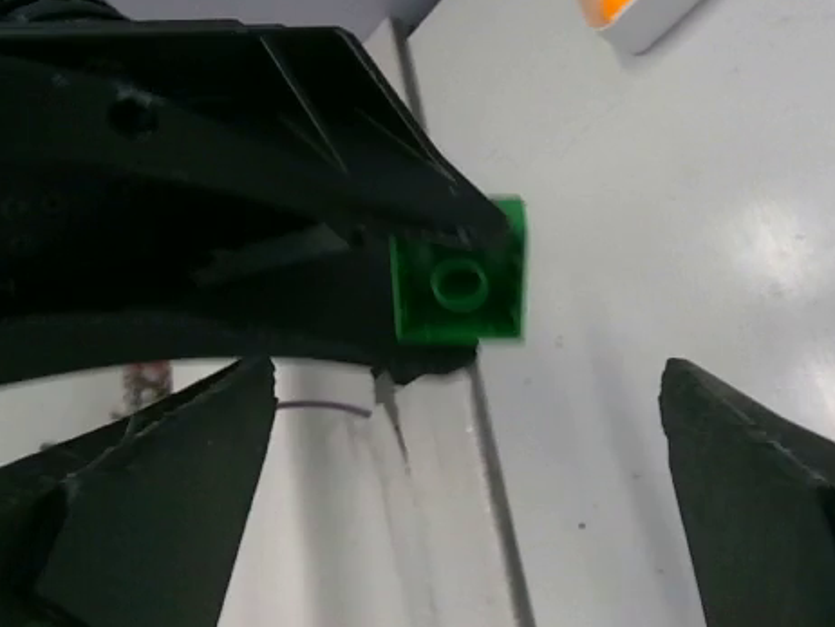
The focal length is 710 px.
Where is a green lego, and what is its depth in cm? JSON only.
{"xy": [454, 295], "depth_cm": 16.5}
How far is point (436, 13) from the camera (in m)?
0.706
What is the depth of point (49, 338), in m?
0.166
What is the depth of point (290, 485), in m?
0.756
